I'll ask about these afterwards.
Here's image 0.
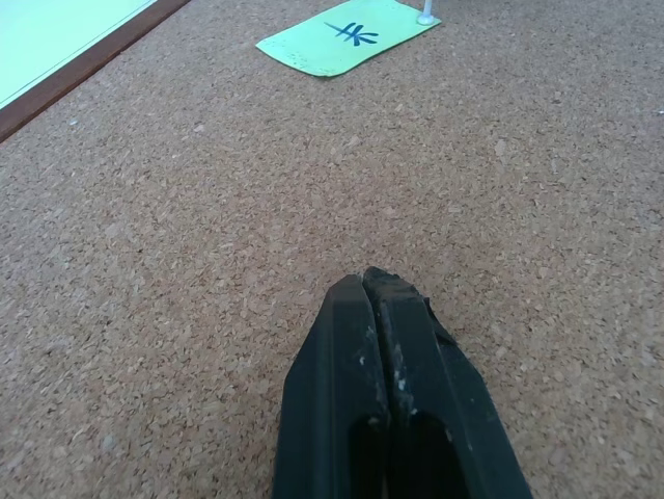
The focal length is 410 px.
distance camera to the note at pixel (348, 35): 192 mm
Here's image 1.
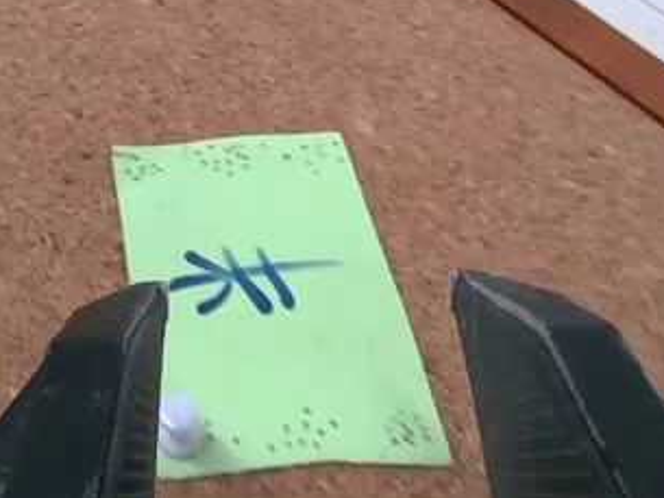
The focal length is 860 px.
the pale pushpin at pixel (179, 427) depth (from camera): 139 mm
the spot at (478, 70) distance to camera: 219 mm
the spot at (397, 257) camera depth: 181 mm
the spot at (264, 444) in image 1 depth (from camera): 151 mm
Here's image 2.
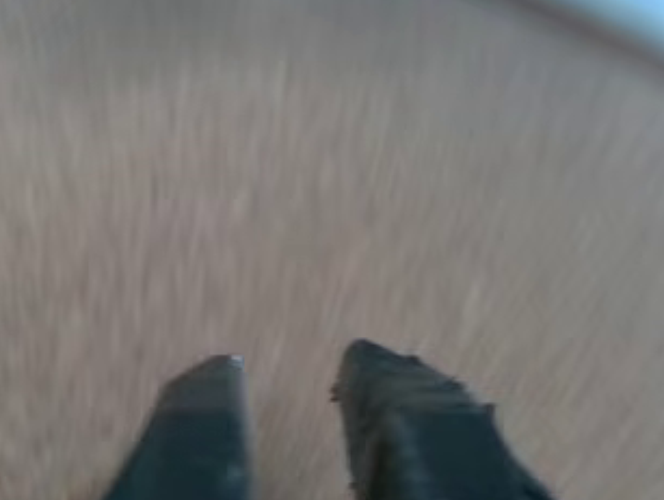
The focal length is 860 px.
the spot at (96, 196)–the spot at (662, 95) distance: 189 mm
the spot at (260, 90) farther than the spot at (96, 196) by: 45 mm
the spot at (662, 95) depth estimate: 277 mm
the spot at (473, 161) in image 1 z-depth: 201 mm
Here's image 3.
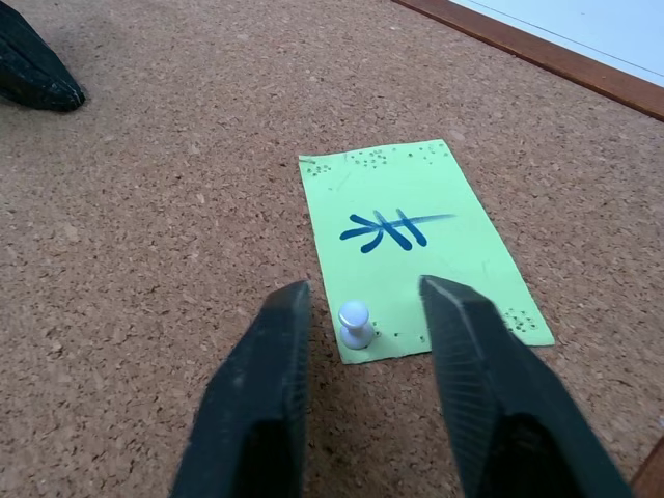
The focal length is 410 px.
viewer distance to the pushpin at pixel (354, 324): 91 mm
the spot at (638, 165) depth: 136 mm
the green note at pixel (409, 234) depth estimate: 121 mm
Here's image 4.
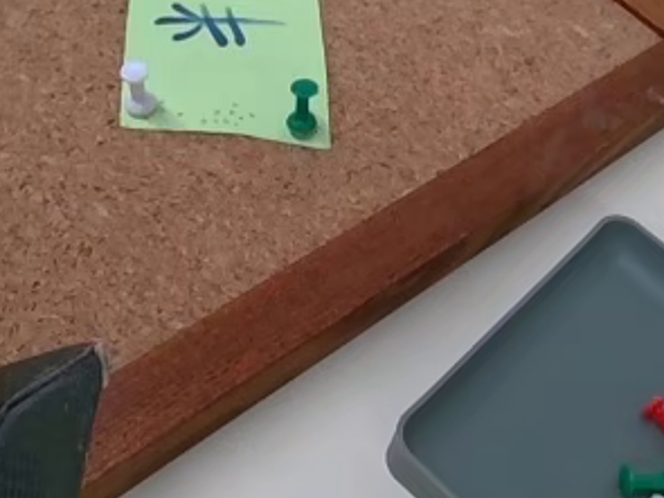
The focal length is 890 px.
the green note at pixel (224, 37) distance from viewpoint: 238 mm
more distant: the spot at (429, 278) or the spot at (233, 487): The spot at (429, 278)
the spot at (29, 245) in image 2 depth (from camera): 146 mm
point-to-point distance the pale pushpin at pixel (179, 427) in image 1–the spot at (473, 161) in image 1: 98 mm
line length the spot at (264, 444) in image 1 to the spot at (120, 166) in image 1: 68 mm
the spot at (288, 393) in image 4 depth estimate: 194 mm
